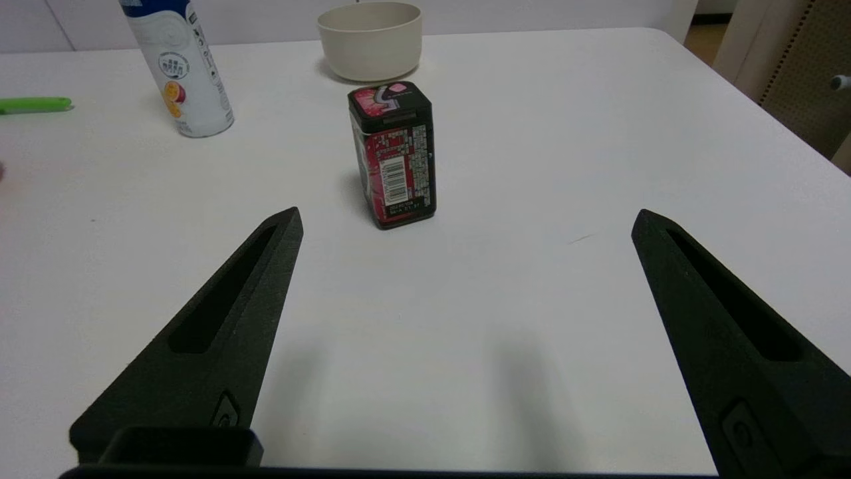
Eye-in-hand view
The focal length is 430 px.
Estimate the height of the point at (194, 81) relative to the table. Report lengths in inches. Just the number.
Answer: 2.0
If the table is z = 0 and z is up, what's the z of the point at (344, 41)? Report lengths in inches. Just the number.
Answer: 2.0
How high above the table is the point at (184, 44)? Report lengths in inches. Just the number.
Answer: 3.1
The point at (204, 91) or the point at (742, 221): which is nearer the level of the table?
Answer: point at (742, 221)
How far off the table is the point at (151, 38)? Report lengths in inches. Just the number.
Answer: 3.4
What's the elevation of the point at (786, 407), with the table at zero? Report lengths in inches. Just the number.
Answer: 4.6
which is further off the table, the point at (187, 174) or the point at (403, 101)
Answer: point at (403, 101)
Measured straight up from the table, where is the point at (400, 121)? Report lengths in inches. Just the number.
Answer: 3.0
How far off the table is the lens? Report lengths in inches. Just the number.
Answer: 7.2
